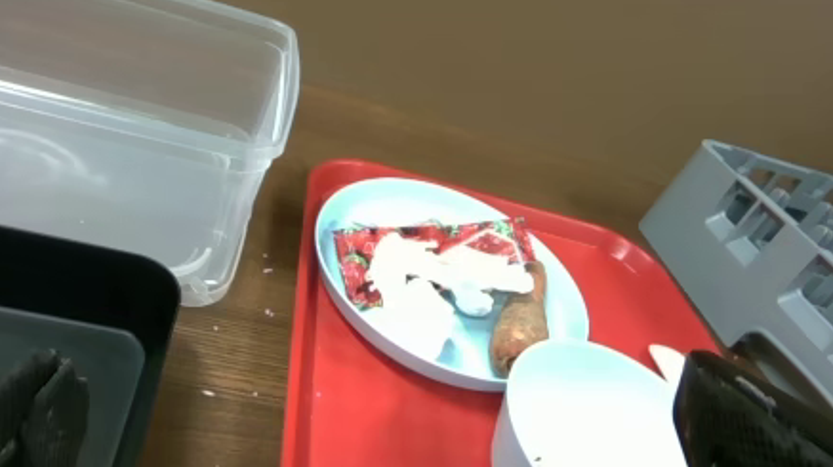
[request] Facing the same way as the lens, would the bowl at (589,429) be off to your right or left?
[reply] right
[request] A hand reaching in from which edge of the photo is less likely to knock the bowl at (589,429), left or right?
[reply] left
